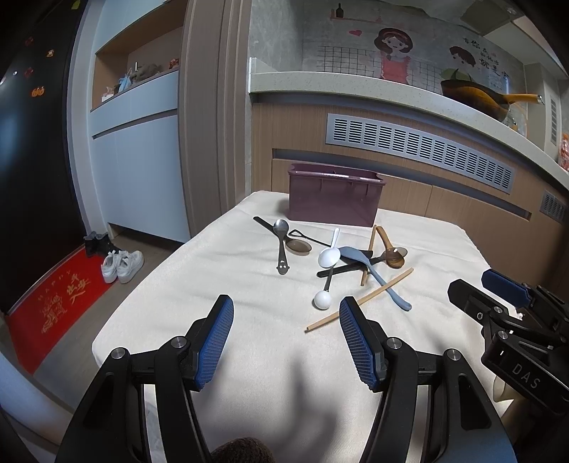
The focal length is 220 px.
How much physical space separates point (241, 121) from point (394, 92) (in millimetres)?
362

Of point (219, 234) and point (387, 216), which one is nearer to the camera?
point (219, 234)

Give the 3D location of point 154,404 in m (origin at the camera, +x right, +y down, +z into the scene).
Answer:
(-0.111, 0.138, 0.121)

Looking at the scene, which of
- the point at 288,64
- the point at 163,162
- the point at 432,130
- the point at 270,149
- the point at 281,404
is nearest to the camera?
the point at 281,404

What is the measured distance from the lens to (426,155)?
0.430 meters

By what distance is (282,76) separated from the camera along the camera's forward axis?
417 mm

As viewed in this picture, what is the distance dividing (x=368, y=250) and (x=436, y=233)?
22.8 centimetres

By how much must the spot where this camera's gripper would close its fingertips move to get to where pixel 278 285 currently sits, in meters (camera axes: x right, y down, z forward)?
(-0.008, 0.022, 0.142)

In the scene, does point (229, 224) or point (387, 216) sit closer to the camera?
point (229, 224)

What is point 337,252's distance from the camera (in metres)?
0.320

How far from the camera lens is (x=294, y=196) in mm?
411

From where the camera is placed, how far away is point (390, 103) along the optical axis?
1.312 feet

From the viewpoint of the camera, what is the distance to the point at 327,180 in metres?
0.383

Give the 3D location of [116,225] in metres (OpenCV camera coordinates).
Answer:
(-1.249, -0.114, 1.268)

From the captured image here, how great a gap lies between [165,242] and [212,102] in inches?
42.71

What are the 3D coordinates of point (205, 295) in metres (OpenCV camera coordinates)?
(-0.096, 0.066, 0.246)

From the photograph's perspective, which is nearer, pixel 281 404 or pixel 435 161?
pixel 281 404

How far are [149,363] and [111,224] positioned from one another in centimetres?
169.8

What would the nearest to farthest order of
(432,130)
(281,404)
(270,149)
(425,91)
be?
(281,404) → (425,91) → (432,130) → (270,149)

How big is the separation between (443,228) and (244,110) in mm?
574

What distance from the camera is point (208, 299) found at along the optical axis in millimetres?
242

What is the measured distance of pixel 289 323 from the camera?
22.2 cm

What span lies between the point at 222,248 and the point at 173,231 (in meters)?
0.829

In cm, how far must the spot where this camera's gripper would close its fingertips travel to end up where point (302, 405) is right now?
10.2

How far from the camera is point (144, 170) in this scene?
2.914 feet

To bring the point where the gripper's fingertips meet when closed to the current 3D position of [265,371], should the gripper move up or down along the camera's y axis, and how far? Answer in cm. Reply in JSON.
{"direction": "down", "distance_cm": 8.2}

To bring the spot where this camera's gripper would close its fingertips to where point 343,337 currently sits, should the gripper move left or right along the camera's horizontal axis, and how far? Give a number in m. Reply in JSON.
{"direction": "right", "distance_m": 0.060}
